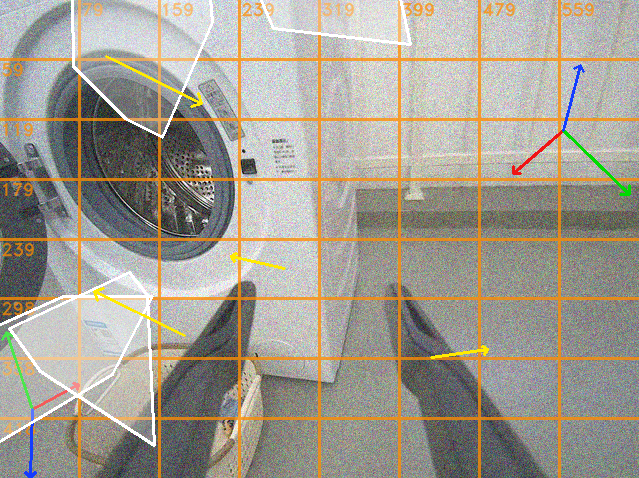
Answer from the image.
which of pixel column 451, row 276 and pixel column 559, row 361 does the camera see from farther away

It would be pixel column 451, row 276.

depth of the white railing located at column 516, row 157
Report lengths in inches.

Around 44 inches.

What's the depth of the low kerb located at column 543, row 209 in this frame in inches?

Maybe 43 inches.

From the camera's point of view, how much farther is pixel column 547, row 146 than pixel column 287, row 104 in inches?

Pixel column 547, row 146 sits 28 inches further back.

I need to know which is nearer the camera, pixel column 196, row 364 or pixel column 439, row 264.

It's pixel column 196, row 364.

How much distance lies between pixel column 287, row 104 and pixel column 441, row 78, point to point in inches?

~35 inches

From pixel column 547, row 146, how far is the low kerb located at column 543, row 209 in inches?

approx 8 inches

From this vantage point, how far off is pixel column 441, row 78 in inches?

About 43 inches from the camera.

